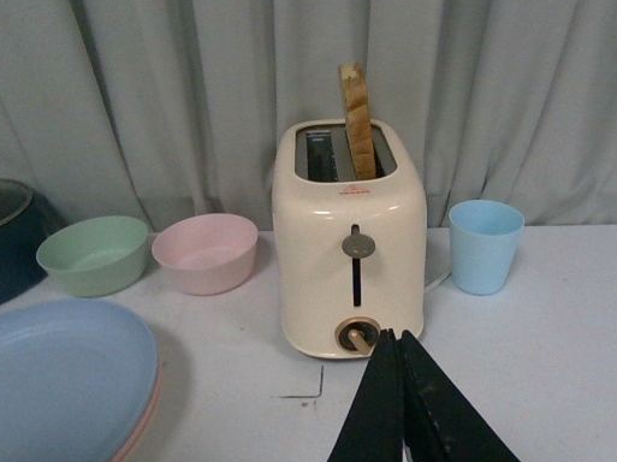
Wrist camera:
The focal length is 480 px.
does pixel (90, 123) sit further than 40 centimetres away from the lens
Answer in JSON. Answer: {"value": true}
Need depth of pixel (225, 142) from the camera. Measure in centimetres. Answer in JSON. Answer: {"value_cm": 55.0}
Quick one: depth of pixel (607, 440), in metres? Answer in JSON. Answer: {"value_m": 0.347}
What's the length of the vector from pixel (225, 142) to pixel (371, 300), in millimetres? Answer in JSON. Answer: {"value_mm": 268}
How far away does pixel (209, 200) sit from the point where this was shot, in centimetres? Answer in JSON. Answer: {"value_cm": 61.1}
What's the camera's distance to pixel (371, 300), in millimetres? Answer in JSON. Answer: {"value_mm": 387}
